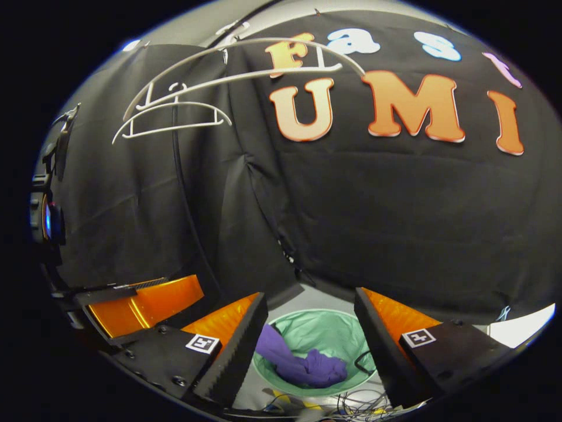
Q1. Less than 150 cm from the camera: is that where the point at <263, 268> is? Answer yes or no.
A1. yes

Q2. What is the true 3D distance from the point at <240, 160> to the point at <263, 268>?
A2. 73.3 cm

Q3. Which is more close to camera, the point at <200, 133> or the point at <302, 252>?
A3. the point at <200, 133>

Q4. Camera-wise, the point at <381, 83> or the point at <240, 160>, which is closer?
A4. the point at <381, 83>

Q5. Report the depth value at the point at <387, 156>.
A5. 57.1 cm

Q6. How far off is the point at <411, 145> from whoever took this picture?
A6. 50.0 cm

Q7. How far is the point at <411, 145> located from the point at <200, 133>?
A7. 95.0 cm

